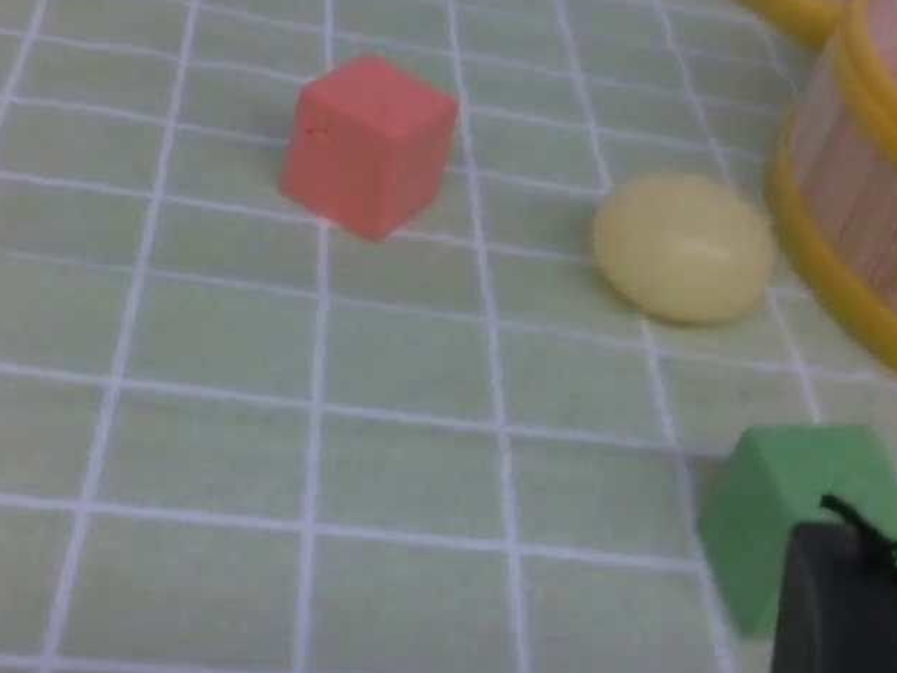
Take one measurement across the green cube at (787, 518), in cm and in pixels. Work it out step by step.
Actual size ≈ 4.9 cm
Endpoints: (707, 555), (895, 469)
Apparent size = √((895 - 707)² + (555 - 469)²) = 207 px
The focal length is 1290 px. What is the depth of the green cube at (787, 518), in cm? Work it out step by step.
Depth = focal length · actual size / apparent size = 1290 · 4.9 / 207 = 30.5 cm
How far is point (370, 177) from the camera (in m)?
0.367
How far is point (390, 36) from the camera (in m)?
0.479
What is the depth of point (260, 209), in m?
0.378
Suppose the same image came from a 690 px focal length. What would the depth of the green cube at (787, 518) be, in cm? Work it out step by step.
Depth = focal length · actual size / apparent size = 690 · 4.9 / 207 = 16.3 cm
